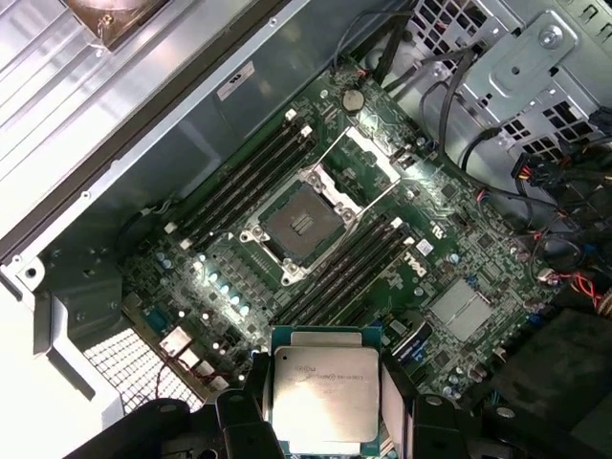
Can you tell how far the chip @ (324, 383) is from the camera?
Around 148 mm.
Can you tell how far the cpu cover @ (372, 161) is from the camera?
Around 354 mm.
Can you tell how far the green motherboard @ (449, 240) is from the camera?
Around 355 mm.
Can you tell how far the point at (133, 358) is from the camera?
Around 280 mm.
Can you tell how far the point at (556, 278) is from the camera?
Around 353 mm.
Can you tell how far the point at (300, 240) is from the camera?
Around 349 mm.
